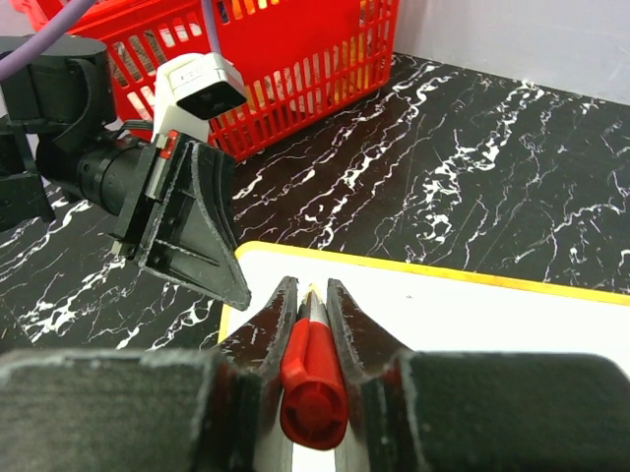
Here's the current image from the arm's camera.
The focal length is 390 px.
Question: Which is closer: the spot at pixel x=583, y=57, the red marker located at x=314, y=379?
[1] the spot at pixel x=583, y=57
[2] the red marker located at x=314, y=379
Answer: [2] the red marker located at x=314, y=379

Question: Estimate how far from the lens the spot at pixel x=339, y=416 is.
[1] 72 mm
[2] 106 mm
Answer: [1] 72 mm

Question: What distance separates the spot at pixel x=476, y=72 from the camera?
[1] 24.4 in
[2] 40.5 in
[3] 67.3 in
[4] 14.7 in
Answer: [1] 24.4 in

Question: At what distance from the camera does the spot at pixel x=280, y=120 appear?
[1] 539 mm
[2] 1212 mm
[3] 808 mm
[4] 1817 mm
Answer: [1] 539 mm

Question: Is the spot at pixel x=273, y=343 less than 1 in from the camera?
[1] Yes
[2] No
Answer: [2] No

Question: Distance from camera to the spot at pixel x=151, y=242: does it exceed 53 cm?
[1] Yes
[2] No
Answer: [2] No

